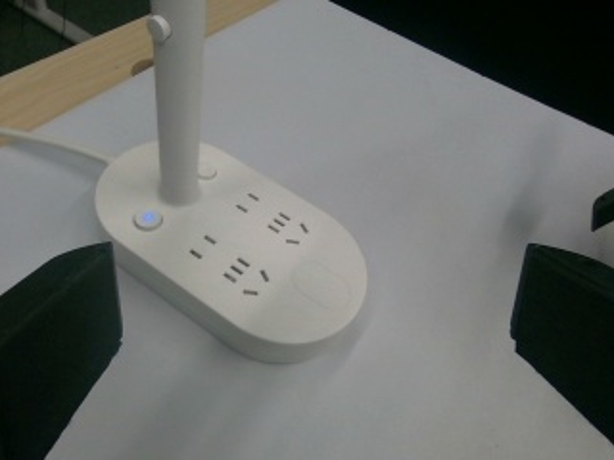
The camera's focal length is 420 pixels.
> The small lit blue button at pixel (x=146, y=221) closer than the spot at pixel (x=572, y=223)? Yes or no?
Yes.
> Given the spot at pixel (x=478, y=98) and the spot at pixel (x=465, y=202), return the one farther from the camera.
The spot at pixel (x=478, y=98).
> Is it the spot at pixel (x=419, y=307) or the spot at pixel (x=248, y=142) that's closer to the camera?
The spot at pixel (x=419, y=307).
> i need the depth for the wooden strip at pixel (x=14, y=91)
[cm]
34.2 cm.
